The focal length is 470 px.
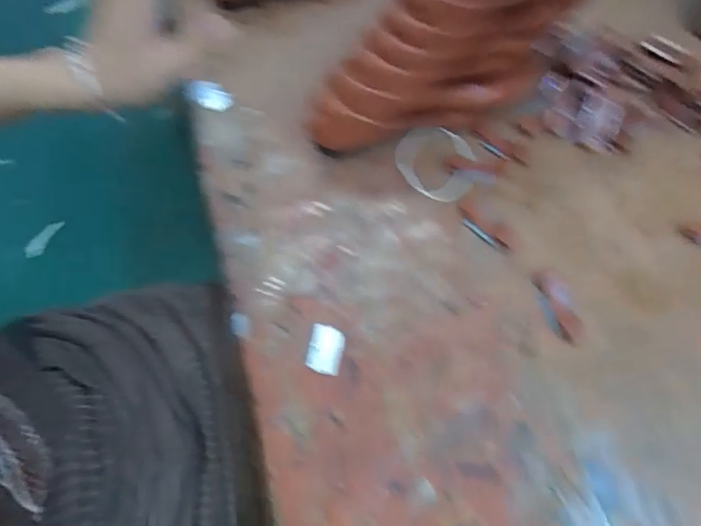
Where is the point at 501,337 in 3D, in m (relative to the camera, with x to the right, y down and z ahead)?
(0.138, 0.068, 0.411)

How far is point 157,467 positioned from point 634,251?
1.596 ft

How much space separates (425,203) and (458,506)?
0.930 feet

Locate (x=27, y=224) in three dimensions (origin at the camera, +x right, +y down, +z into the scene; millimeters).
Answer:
(-867, -98, 1387)

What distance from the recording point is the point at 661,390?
37.7cm

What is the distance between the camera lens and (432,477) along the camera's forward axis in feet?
1.191

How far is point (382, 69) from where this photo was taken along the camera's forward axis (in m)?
0.437

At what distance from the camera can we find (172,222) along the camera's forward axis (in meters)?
1.462

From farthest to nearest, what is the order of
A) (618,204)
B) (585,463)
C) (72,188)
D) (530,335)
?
(72,188) → (618,204) → (530,335) → (585,463)

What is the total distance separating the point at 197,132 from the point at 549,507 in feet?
1.681

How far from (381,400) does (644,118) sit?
41.7 centimetres

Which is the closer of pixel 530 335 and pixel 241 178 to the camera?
pixel 530 335

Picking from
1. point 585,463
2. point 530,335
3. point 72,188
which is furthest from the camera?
point 72,188

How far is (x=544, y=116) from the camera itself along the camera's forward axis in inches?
20.04

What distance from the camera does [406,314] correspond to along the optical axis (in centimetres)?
43.3

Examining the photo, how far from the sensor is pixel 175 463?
430mm

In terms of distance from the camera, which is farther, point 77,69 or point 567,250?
point 567,250

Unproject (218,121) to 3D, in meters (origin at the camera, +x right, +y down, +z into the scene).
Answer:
(-0.147, -0.159, 0.564)

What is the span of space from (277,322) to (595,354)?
287mm

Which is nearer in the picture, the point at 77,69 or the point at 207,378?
the point at 77,69

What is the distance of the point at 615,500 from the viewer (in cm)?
34.2

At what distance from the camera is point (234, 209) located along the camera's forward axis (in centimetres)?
49.8

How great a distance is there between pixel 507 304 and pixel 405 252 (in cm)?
10.9
